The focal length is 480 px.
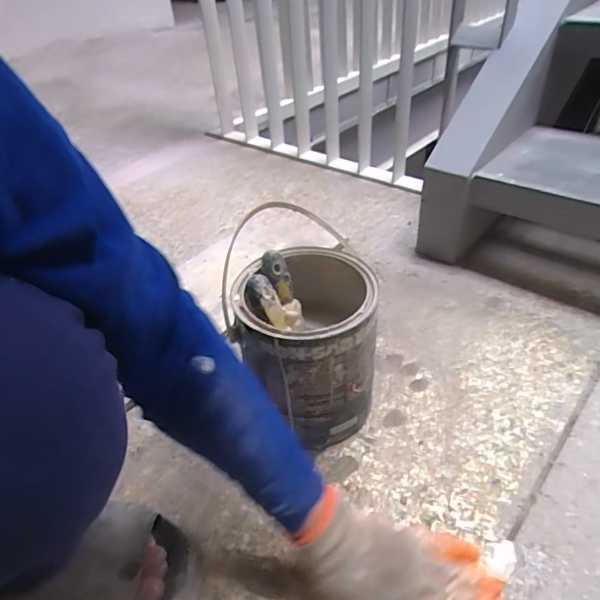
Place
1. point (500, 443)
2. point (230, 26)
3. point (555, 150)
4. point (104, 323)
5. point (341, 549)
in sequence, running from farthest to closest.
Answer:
point (230, 26) → point (555, 150) → point (500, 443) → point (341, 549) → point (104, 323)

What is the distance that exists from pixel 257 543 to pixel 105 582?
5.93 inches

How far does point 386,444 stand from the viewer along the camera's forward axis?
1.917 feet

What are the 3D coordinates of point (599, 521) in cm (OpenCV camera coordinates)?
(31.5, 23.3, 48.9)

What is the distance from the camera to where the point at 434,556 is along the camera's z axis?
448 mm

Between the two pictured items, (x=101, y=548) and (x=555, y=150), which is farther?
(x=555, y=150)

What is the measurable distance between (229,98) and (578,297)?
3.850 ft

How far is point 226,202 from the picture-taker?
1.141 metres

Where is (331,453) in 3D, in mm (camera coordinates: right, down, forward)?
(39, 190, 579)

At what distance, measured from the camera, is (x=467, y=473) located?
0.546m

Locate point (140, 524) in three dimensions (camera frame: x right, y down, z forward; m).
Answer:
(-0.161, 0.226, 0.473)

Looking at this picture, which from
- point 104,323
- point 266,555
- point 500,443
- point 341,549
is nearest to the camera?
point 104,323

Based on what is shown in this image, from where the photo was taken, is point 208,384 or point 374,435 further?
point 374,435

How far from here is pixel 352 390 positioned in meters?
0.540

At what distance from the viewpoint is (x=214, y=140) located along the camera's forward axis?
1.437 meters

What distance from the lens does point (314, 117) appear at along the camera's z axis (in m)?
1.511

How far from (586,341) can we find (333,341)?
1.450ft

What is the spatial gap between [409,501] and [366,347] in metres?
0.182

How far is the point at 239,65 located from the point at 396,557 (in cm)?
138.0

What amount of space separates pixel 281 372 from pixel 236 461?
0.450ft

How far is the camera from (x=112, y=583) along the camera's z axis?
43.2cm

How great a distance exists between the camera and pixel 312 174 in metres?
1.206

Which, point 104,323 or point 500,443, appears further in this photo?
point 500,443
